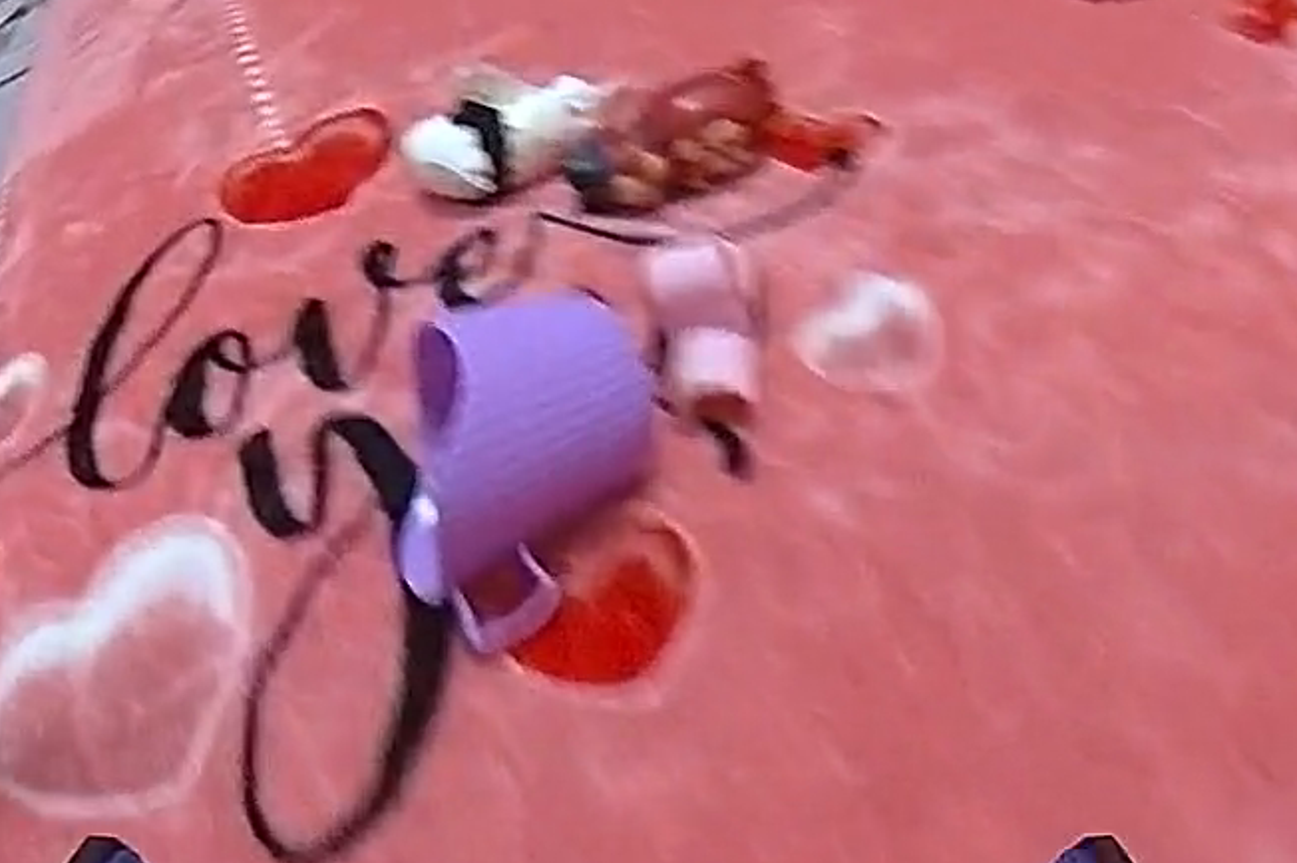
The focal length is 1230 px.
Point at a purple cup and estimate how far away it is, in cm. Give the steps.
Position in the image: (538, 394)
Endpoints: (513, 645), (542, 295)
Apparent size = √((542 - 513)² + (645 - 295)²) = 351 px
Real size ≈ 9.4 cm
Depth = focal length · real size / apparent size = 1230 · 9.4 / 351 = 32.9 cm
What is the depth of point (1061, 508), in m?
0.297
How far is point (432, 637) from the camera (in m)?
0.327
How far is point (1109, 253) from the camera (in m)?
0.356
